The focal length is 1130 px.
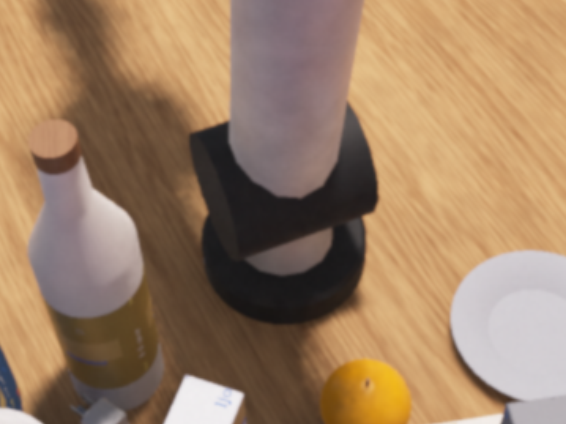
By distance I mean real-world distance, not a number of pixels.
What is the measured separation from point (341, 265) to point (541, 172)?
0.221 metres

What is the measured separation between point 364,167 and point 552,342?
0.222 metres

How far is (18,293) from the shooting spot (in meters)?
0.962

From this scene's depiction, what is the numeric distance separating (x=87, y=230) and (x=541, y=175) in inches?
18.51

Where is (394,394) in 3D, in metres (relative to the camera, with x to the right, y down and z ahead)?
(0.082, 0.134, 0.841)

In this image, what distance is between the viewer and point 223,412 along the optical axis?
0.693 m

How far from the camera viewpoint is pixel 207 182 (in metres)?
0.874

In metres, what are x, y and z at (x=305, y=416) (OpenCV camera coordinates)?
(0.017, 0.161, 0.894)

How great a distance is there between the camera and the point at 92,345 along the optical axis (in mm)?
808

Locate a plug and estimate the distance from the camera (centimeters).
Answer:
(103, 423), 85.4 centimeters

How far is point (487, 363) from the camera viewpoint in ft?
2.976

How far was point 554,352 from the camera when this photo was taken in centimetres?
92.1

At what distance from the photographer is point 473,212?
1006 mm

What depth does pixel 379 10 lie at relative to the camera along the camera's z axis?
3.777 feet
